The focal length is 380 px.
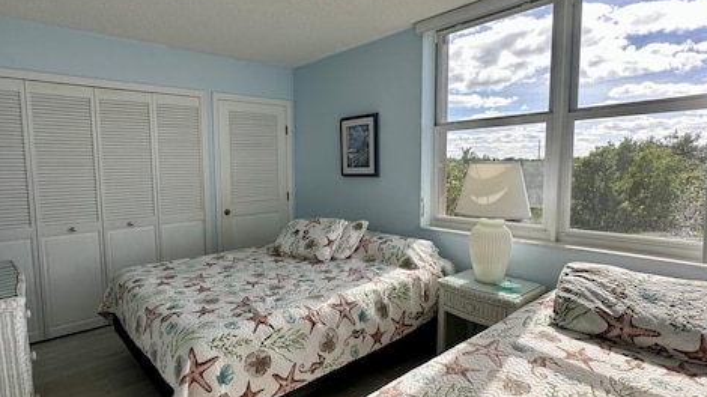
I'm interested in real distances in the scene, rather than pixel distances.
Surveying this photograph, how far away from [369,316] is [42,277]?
2.52m

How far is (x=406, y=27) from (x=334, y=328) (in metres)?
2.32

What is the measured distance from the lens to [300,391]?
1.90m

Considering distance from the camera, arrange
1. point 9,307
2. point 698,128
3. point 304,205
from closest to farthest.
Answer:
1. point 9,307
2. point 698,128
3. point 304,205

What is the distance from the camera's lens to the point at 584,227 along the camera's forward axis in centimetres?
245

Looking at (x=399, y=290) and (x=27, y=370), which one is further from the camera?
(x=399, y=290)

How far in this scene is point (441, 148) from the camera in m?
3.07

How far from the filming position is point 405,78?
3120 millimetres

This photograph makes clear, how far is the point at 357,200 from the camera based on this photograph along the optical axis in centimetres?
358

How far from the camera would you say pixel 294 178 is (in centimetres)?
421

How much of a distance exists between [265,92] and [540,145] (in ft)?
8.56

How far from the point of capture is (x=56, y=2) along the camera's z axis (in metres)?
2.24

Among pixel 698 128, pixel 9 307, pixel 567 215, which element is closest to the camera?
pixel 9 307

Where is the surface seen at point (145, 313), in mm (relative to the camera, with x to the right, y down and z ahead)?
(-1134, 624, 1920)

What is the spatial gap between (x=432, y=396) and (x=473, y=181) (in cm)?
141

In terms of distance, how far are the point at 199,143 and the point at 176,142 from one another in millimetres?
209

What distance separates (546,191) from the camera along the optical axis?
252 cm

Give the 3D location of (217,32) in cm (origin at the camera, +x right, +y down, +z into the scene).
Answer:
(-110, -132, 291)

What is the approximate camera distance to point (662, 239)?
2.19m

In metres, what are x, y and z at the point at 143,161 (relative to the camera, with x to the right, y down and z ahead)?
(-1.85, -0.32, 3.12)

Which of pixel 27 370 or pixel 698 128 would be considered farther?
pixel 698 128

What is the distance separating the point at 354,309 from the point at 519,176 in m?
1.18

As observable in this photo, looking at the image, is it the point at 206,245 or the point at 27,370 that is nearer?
the point at 27,370
